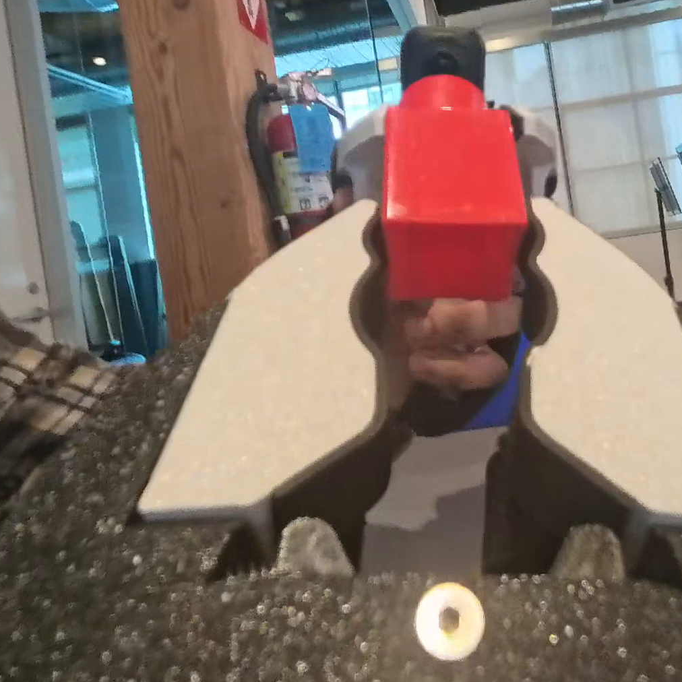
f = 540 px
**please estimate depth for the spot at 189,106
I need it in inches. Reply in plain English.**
From the viewpoint of this photo, the spot at 189,106 is 33.2 in away.

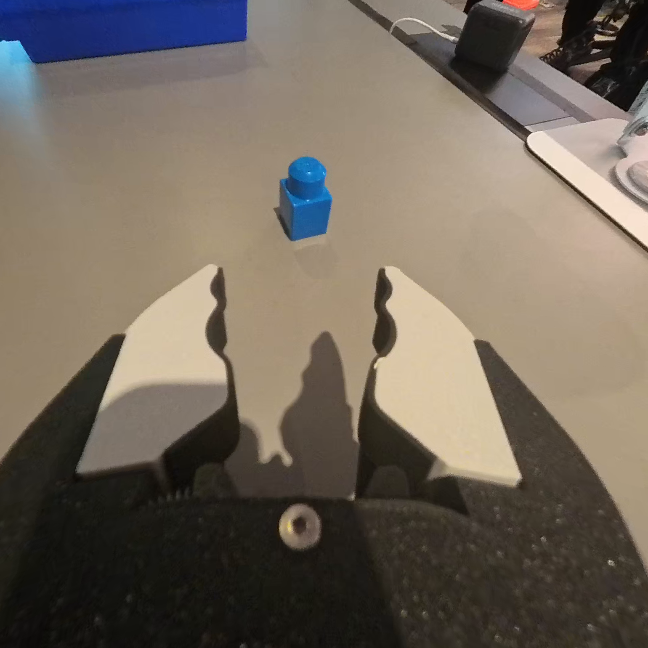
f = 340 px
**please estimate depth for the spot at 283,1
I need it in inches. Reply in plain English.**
From the viewpoint of this photo, the spot at 283,1 is 20.1 in away.

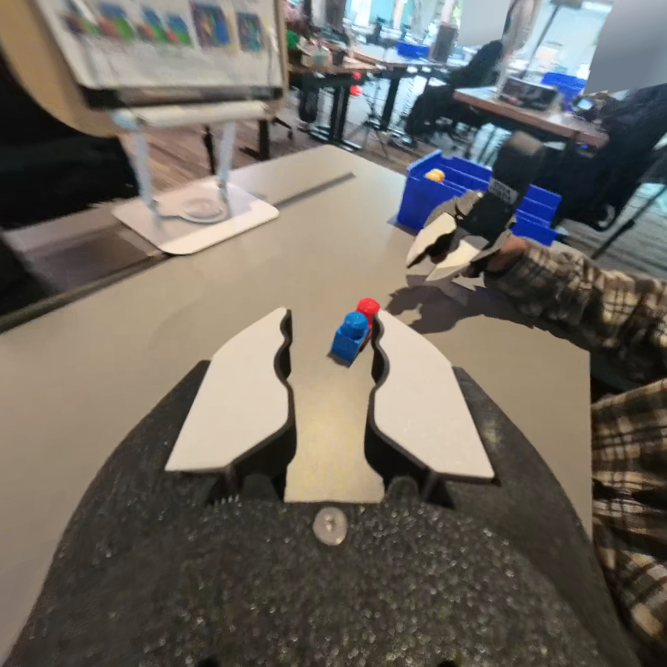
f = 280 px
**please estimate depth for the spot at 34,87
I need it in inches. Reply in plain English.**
From the viewpoint of this photo, the spot at 34,87 is 9.8 in away.

